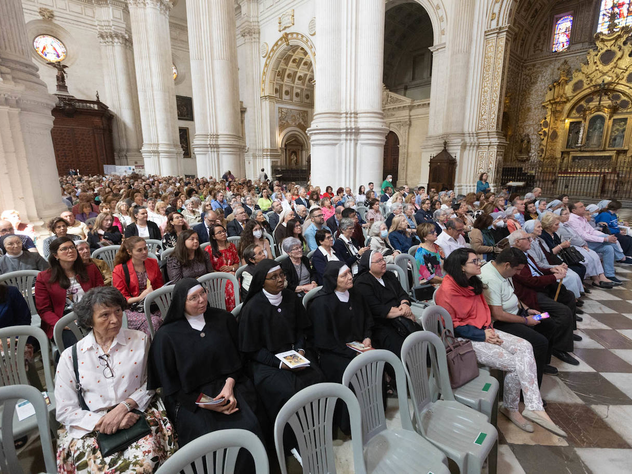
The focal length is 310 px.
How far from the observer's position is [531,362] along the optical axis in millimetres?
2409

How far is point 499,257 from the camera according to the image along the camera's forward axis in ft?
8.98

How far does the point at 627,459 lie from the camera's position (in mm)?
2085

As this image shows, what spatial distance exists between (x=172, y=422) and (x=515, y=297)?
116 inches

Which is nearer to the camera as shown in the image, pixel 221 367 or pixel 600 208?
pixel 221 367

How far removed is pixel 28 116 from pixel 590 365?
8.40 m

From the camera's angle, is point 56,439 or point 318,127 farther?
point 318,127

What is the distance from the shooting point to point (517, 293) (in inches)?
124

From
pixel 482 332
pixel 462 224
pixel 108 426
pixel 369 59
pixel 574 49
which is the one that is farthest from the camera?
pixel 574 49

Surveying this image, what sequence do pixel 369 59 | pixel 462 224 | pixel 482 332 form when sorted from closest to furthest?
pixel 482 332
pixel 462 224
pixel 369 59

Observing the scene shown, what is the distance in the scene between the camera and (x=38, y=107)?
536cm

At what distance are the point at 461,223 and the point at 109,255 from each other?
4967 millimetres

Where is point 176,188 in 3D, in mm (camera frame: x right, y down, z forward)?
(-4497, -1561, 10208)

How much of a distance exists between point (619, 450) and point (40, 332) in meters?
4.06

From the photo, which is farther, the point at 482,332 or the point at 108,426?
the point at 482,332

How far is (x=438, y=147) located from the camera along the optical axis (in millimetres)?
13522

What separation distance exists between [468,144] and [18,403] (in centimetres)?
1446

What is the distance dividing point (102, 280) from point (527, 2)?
60.3ft

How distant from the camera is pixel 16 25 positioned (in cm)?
496

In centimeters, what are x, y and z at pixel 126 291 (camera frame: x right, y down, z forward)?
(-187, 54, 315)

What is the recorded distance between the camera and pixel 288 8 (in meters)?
16.4

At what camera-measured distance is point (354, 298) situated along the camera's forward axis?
2.63m

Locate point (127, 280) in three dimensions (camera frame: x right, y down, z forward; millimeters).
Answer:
(-1874, 438, 3163)
